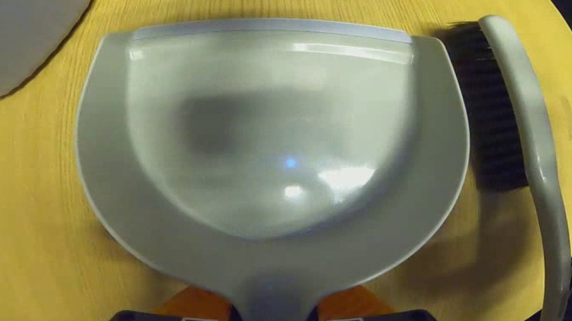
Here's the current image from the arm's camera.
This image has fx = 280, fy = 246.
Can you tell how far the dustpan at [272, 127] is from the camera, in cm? 15.0 centimetres.
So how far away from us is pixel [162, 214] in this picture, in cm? 13.0 centimetres.
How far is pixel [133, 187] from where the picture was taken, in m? 0.127 metres.
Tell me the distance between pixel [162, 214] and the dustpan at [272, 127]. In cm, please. 8.1 centimetres.
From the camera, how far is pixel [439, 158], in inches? 5.4 inches.
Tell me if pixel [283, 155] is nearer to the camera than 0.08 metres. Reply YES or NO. NO.
